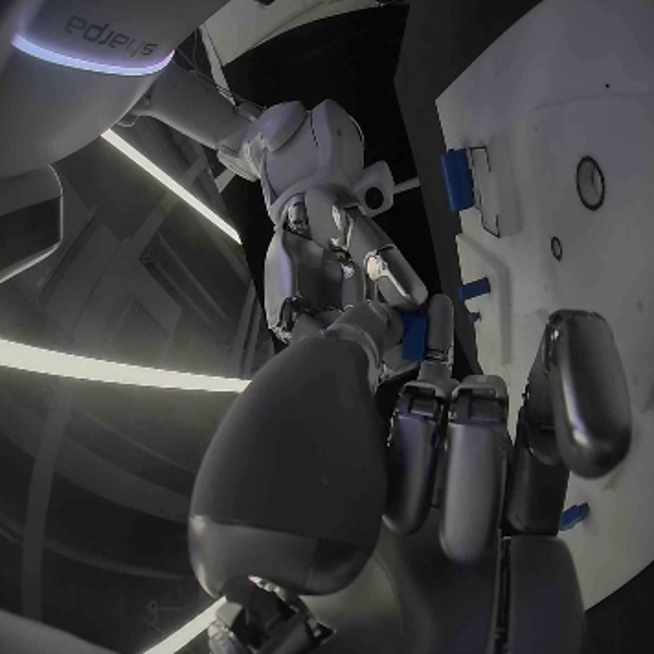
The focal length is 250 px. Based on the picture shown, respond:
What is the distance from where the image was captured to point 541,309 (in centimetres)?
14.5

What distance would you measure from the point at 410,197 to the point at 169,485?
3.197 metres

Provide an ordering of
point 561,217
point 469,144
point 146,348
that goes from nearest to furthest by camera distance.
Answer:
point 561,217
point 469,144
point 146,348

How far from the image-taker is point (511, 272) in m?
0.188

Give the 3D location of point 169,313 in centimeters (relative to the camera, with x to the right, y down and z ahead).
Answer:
(-178.1, -15.1, 256.7)

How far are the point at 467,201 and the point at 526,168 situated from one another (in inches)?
4.52

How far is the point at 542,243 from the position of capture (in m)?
0.115

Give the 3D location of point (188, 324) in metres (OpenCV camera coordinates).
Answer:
(-1.572, -0.048, 2.631)

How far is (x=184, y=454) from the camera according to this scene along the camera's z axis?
8.094 ft

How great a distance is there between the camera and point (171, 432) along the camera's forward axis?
7.994 feet

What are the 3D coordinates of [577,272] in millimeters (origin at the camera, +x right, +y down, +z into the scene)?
(130, -27, 87)

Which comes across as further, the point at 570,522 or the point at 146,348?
the point at 146,348

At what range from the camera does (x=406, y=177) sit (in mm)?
1144

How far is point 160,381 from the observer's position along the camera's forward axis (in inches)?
63.45

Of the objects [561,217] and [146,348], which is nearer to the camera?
[561,217]

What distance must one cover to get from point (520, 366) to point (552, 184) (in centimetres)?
17.3

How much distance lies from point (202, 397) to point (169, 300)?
94.6cm

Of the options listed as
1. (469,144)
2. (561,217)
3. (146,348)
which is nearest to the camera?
(561,217)

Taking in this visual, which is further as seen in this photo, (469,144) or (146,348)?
(146,348)

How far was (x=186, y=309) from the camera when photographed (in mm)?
2659

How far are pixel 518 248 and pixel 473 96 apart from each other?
11.6cm

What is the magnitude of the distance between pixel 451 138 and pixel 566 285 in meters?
0.218

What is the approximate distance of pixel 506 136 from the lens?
131 millimetres
